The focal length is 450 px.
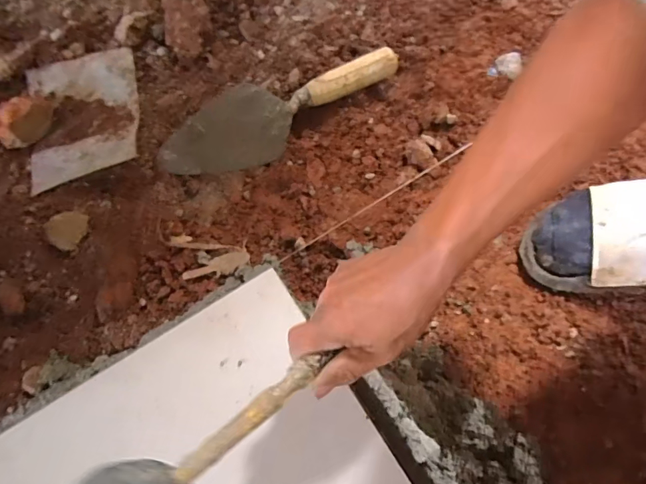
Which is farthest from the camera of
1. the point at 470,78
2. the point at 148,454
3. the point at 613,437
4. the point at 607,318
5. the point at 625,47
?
the point at 470,78

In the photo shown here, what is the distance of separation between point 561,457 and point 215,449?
322mm

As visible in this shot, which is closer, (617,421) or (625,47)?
(625,47)

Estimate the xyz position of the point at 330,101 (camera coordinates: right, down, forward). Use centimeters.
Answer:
(1.0, -16.9, 53.9)

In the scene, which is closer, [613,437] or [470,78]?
[613,437]

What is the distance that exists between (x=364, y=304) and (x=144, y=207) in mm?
320

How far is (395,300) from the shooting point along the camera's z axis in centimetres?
31.0

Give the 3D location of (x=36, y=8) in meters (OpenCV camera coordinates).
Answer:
(-0.420, -0.341, 0.657)

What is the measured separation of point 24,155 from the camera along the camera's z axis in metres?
0.548

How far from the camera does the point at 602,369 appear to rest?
0.452 metres

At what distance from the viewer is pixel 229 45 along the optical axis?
2.006 ft

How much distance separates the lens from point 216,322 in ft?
1.434

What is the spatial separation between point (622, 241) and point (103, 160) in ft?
1.832

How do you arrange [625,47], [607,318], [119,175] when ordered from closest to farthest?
1. [625,47]
2. [607,318]
3. [119,175]

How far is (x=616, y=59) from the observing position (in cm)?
24.8

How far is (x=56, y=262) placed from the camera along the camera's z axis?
485 millimetres

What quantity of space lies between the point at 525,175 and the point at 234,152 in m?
0.341

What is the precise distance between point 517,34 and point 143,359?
0.596 metres

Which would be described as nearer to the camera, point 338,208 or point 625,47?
point 625,47

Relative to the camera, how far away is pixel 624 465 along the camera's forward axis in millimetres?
418

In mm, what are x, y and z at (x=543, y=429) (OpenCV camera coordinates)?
(207, 176, 421)

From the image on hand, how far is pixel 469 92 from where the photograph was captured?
22.78 inches

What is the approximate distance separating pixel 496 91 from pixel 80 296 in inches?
21.60
